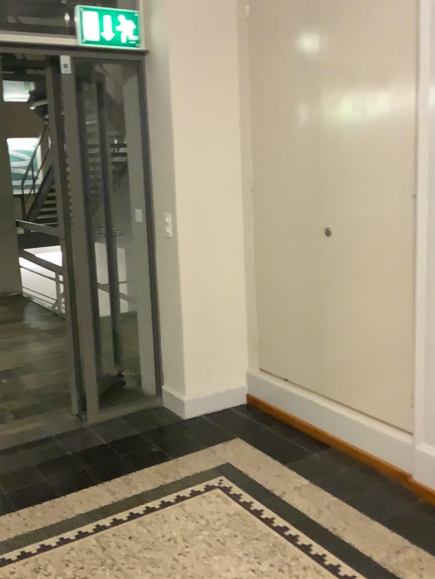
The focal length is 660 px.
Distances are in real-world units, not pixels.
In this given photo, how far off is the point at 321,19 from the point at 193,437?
7.47 feet

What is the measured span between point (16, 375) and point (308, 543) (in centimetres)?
282

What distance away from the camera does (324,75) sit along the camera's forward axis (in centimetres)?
317

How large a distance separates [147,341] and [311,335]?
118cm

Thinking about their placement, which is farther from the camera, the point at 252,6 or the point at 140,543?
the point at 252,6

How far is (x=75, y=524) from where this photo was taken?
9.26 ft

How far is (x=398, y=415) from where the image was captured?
3116 millimetres

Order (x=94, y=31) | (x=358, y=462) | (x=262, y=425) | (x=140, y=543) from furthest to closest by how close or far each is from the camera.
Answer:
(x=262, y=425) > (x=94, y=31) > (x=358, y=462) > (x=140, y=543)

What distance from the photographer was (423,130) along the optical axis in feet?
8.73

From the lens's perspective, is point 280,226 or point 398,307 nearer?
point 398,307

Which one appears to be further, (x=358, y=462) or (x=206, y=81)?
(x=206, y=81)

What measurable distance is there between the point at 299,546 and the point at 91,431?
1.54 meters

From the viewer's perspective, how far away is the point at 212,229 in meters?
3.84

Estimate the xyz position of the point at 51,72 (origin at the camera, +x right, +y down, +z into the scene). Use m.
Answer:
(-0.94, -1.24, 3.67)

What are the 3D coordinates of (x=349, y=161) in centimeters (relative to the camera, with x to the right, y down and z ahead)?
(63, -61, 313)

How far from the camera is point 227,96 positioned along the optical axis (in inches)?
148

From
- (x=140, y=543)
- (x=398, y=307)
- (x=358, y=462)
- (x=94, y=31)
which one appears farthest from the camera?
(x=94, y=31)

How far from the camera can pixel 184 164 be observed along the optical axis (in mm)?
3657

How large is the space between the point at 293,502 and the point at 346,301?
99 cm

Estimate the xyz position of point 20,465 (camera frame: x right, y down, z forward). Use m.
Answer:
(-1.00, 0.89, 3.37)

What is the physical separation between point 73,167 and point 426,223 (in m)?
2.09

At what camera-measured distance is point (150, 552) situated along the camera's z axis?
2.63 metres

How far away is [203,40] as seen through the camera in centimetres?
358
